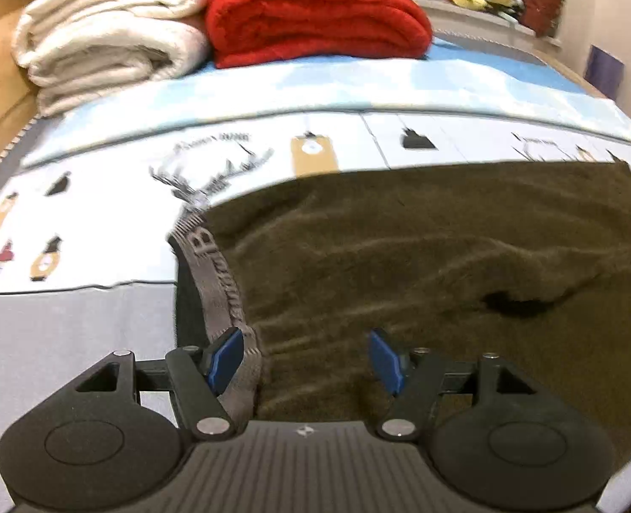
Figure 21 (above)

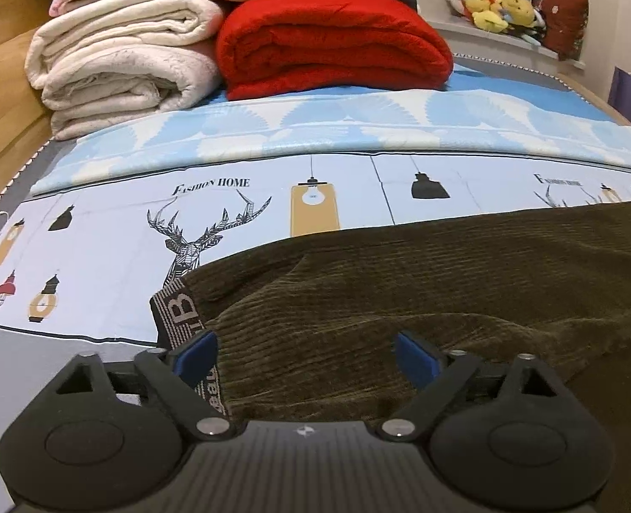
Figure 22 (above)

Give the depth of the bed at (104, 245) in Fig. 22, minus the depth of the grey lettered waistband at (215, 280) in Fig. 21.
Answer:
0.105 m.
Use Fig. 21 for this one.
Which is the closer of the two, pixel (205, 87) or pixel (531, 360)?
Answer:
Pixel (531, 360).
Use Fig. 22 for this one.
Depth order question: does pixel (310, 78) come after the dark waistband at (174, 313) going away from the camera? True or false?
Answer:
True.
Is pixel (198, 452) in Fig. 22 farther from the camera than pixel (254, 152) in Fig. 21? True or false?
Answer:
False.
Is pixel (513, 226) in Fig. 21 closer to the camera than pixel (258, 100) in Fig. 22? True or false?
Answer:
True.
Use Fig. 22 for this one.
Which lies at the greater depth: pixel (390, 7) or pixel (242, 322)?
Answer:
Pixel (390, 7).
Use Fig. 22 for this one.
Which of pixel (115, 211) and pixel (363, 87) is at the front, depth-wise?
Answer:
Pixel (115, 211).
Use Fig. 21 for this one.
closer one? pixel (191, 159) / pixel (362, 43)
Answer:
Pixel (191, 159).
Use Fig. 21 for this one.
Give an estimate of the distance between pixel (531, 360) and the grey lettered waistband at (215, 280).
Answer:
0.298 m.
